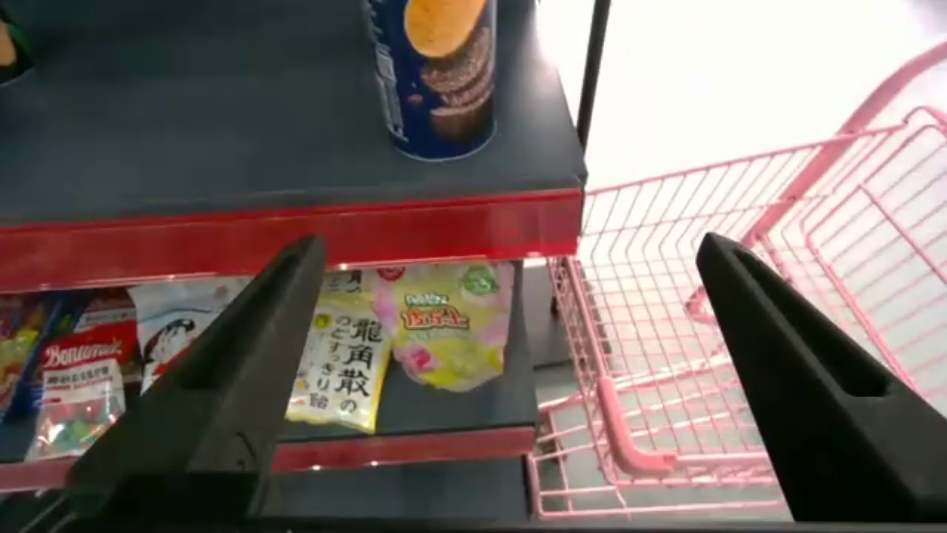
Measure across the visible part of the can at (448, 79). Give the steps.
Real span ≈ 5.9 cm
Endpoints: (378, 79), (493, 79)
Apparent span = 493 - 378 = 115 px
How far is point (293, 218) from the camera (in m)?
0.266
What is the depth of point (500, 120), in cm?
29.6
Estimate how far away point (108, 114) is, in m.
0.331
